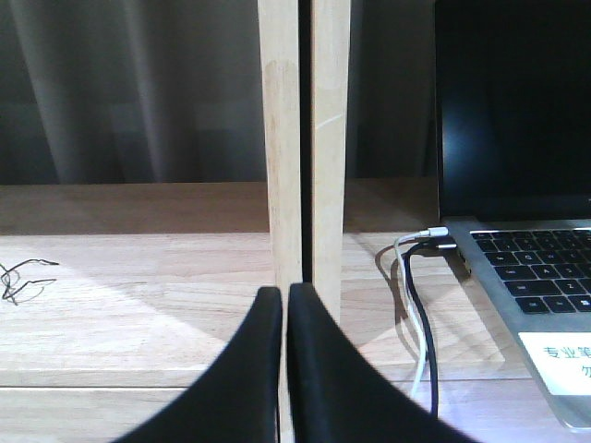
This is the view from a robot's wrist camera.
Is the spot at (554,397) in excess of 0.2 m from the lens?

Yes.

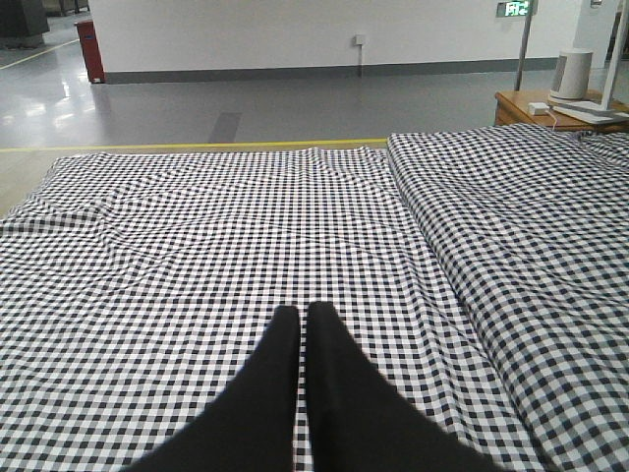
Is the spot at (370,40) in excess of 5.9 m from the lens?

No.

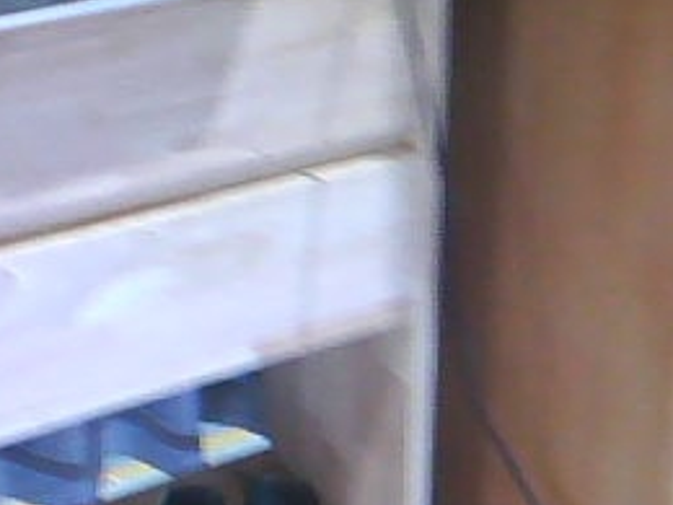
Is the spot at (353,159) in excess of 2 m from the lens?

No.

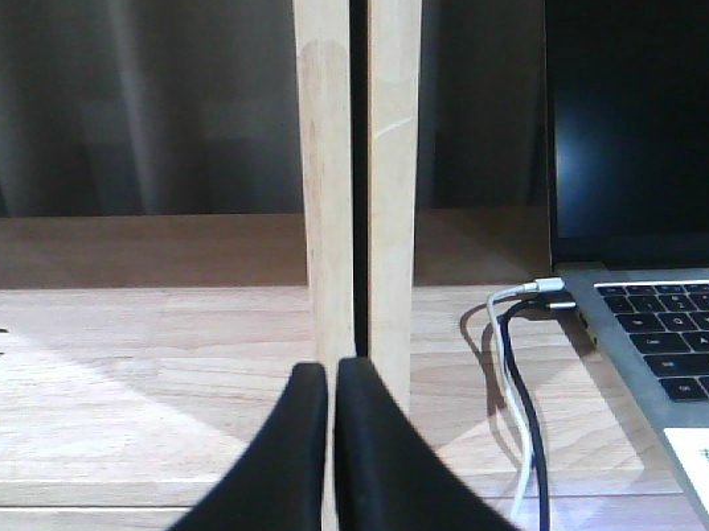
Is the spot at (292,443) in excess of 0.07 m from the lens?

Yes.

